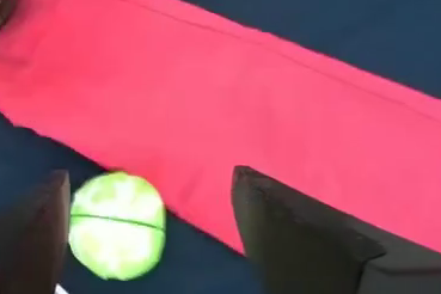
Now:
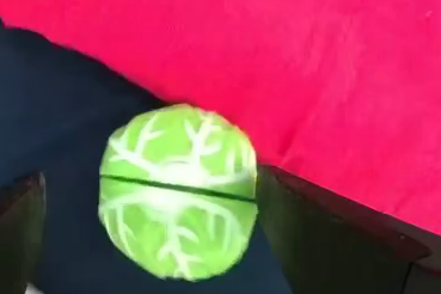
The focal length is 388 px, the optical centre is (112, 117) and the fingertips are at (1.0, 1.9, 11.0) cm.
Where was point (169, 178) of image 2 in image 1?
[107, 213]
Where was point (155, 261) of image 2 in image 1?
[101, 267]
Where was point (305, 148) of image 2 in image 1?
[198, 199]
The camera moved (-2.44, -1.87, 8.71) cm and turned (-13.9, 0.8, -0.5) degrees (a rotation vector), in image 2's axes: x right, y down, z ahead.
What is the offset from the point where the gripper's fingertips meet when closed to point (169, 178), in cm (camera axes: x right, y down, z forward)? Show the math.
Same point in image 1: (107, 213)
Lens distortion: small
With the camera's turn undone = (107, 213) rotated by (13.9, -0.8, 0.5) degrees = (101, 117)
Disparity in x = 101 - 169 = -68 px
Pixels from centre = 101 - 112 = -11 px
Depth = (focal length · move right - pixels from centre · move ahead) / disparity = (388 · (-2.44) - (-11) · 8.71) / (-68) = (-946.72 - (-95.81)) / (-68) = -850.91 / (-68) = 12.5 cm
Right of the camera = (x - centre x) · depth / focal length = (169 - 112) · 12.5 / 388 = 1.8 cm
Down from the camera = (y - centre y) · depth / focal length = (178 - 117) · 12.5 / 388 = 2.0 cm
Offset = (right, down, depth) - fingertips = (1.8, 2.0, 12.5) - (1.0, 1.9, 11.0) = (0.8, 0.1, 1.5) cm
If I closed now, would that point be between the fingertips? maybe
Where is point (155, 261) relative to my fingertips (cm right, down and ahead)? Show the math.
Same point in image 1: (101, 267)
Lens distortion: small
With the camera's turn undone = (101, 267) rotated by (13.9, -0.8, 0.5) degrees = (96, 166)
Disparity in y = 166 - 261 = -95 px
Pixels from centre = 166 - 117 = 49 px
Depth = (focal length · move down - pixels from centre · move ahead) / disparity = (388 · (-1.87) - 49 · 8.71) / (-95) = (-725.56 - 426.79) / (-95) = -1152.35 / (-95) = 12.1 cm
Right of the camera = (x - centre x) · depth / focal length = (155 - 112) · 12.1 / 388 = 1.3 cm
Down from the camera = (y - centre y) · depth / focal length = (261 - 117) · 12.1 / 388 = 4.5 cm
Offset = (right, down, depth) - fingertips = (1.3, 4.5, 12.1) - (1.0, 1.9, 11.0) = (0.3, 2.6, 1.1) cm
If I closed now, would that point be between the fingertips? no
